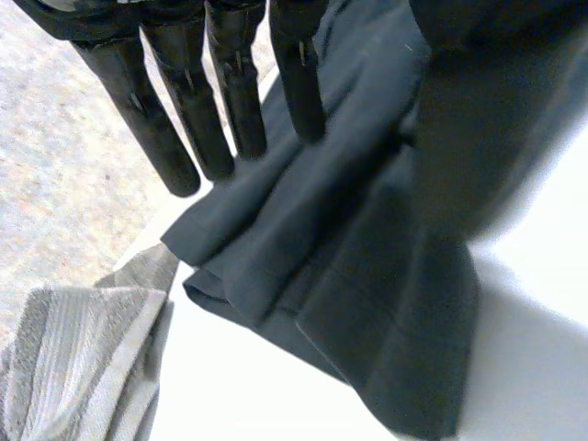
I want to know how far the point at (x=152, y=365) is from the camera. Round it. 12 in.
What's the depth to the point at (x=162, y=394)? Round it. 11 in.
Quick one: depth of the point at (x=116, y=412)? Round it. 10 in.
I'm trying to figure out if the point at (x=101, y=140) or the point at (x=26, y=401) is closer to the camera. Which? The point at (x=26, y=401).
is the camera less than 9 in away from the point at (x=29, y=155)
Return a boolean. False
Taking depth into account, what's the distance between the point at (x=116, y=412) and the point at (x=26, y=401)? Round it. 4 in.
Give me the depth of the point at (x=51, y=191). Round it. 22 in.
